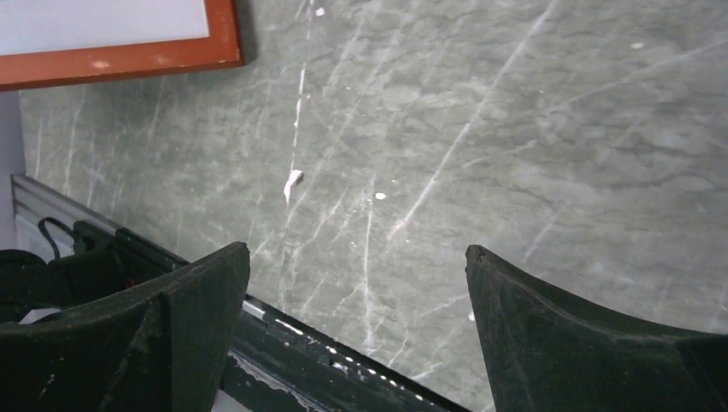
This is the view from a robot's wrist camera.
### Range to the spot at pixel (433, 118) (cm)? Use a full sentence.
The spot at pixel (433, 118) lies at roughly 24.5 cm from the camera.

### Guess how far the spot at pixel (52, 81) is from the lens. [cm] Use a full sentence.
The depth of the spot at pixel (52, 81) is 28.4 cm.

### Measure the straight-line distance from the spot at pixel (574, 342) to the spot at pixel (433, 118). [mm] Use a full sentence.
The Euclidean distance from the spot at pixel (574, 342) to the spot at pixel (433, 118) measures 194 mm.

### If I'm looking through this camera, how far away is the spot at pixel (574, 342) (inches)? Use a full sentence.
From the viewpoint of this photo, the spot at pixel (574, 342) is 2.7 in away.

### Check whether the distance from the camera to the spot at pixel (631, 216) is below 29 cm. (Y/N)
Y

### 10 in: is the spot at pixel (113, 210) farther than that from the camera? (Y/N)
Y

